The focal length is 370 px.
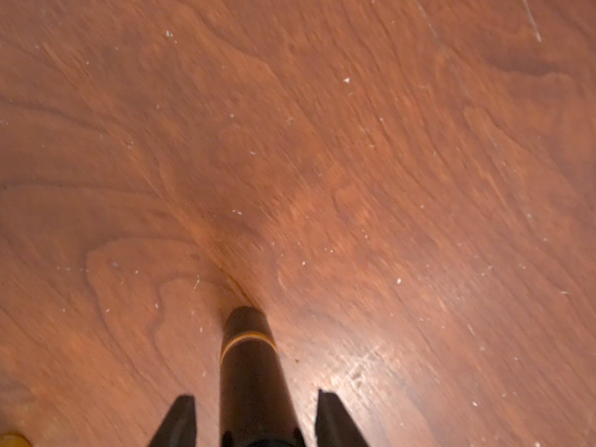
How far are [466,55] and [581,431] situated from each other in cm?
17.0

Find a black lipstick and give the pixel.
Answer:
[249, 372]

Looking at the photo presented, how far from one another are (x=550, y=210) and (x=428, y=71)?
80mm

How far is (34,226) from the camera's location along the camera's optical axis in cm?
13.9

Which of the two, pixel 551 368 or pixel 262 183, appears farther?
pixel 551 368

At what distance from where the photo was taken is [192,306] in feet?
0.505

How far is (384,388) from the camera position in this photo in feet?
0.571

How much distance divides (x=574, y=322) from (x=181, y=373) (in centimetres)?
17.7

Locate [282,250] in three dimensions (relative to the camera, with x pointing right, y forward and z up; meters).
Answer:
(-0.007, 0.158, -0.010)

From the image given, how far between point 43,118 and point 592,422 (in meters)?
0.273

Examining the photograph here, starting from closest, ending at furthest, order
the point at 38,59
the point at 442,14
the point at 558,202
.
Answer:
the point at 38,59, the point at 442,14, the point at 558,202

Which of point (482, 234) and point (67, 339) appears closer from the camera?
point (67, 339)

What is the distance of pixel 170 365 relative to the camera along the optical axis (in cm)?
15.5

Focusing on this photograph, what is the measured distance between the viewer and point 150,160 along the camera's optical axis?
14.4 cm

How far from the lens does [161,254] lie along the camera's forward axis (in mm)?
149

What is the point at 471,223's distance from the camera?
0.564 ft

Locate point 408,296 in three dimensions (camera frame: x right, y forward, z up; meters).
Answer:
(0.047, 0.171, -0.029)

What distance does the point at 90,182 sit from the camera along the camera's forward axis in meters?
0.141
